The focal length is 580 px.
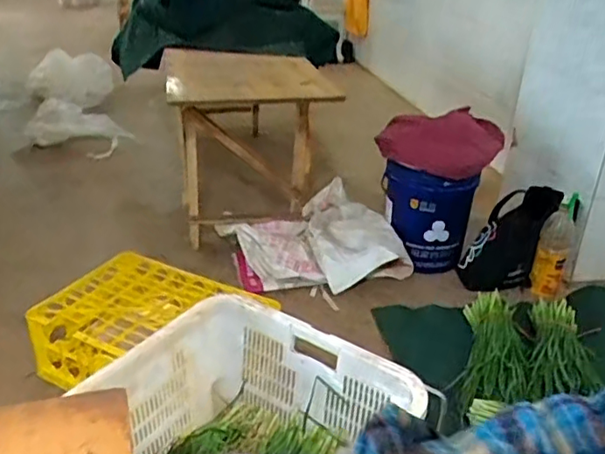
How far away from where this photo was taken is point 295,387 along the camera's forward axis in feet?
3.47

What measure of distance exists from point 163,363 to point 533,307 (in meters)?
1.00

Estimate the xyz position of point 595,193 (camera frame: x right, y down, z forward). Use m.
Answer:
(0.818, -0.094, 1.624)

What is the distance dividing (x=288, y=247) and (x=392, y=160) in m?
0.39

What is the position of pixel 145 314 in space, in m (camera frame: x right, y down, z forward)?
(-0.338, 0.189, 1.252)

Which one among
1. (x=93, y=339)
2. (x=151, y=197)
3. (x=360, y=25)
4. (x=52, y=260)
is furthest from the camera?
(x=360, y=25)

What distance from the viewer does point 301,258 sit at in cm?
164.3

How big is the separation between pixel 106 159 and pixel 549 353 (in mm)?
1658

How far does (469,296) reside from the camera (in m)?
1.67

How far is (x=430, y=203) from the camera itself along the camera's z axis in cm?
151.9

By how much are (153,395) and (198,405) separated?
13.2 centimetres

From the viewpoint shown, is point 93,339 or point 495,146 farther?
point 495,146

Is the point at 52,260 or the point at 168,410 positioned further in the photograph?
the point at 52,260

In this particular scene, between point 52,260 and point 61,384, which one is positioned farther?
point 52,260

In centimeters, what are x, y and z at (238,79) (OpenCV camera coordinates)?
(-15.9, -36.4, 143.8)

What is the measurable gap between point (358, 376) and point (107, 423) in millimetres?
540

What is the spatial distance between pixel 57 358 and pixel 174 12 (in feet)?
3.60

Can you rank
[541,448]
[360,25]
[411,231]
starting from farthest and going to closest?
[360,25] > [411,231] > [541,448]

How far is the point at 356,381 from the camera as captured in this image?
3.244 feet

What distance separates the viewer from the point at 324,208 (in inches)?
68.77

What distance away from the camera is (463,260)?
1.66 meters

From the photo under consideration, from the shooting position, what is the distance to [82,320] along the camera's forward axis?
4.243ft

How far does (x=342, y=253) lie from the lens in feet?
5.39
